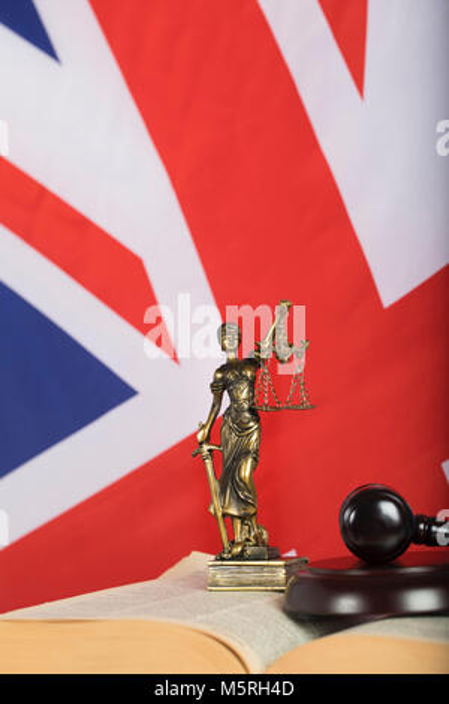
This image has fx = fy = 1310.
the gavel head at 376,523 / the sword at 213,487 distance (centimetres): 17.6
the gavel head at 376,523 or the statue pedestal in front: gavel head
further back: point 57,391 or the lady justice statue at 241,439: point 57,391
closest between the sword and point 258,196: sword
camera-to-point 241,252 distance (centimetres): 90.4
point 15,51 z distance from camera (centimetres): 93.9
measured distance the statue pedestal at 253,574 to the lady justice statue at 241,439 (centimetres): 7.9
